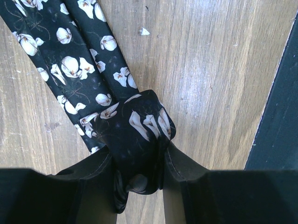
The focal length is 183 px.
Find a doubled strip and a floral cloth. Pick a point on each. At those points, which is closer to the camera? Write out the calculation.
Doubled strip: at (74, 66), depth ≈ 14.1 cm
Floral cloth: at (142, 124), depth ≈ 10.3 cm
Compare the depths: 10.3 < 14.1
Closer to the camera: floral cloth
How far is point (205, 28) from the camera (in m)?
0.139
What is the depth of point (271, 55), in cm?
14.6
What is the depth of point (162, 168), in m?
0.107
